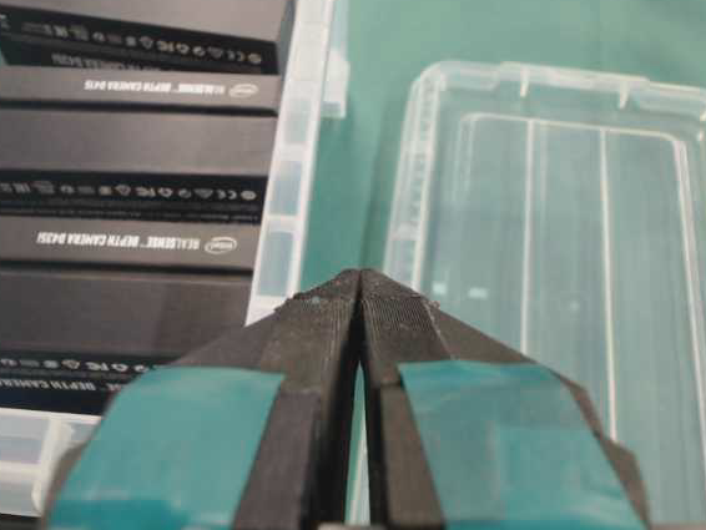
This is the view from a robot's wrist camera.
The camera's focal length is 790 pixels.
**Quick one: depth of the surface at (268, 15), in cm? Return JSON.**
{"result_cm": 36.8}

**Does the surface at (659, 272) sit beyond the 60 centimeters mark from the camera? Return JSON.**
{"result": false}

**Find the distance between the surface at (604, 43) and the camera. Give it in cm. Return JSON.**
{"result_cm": 53.8}

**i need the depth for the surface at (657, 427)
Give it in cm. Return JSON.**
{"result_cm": 39.4}

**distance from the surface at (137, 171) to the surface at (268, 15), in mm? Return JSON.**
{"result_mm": 103}

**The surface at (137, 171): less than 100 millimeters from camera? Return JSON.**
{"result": false}

